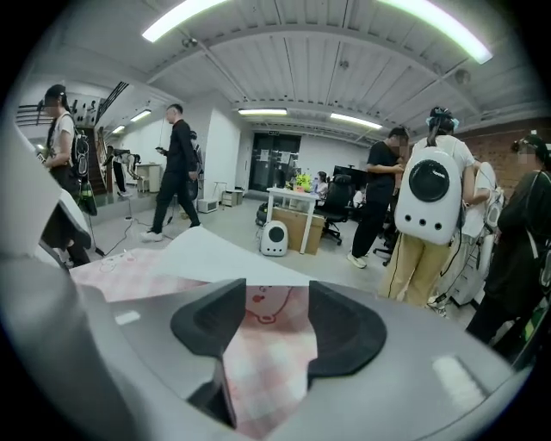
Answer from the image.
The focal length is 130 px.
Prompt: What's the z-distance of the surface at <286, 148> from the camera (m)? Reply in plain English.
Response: 4.21 m from the camera.

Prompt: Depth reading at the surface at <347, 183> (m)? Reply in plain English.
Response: Maybe 2.08 m.

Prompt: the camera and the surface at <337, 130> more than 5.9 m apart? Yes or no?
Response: no

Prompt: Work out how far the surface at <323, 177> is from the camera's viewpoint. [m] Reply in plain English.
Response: 2.59 m or so.

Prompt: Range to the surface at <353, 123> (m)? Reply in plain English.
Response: It's roughly 2.79 m from the lens.

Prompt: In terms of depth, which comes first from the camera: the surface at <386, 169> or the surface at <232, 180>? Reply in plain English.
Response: Should be the surface at <386, 169>.

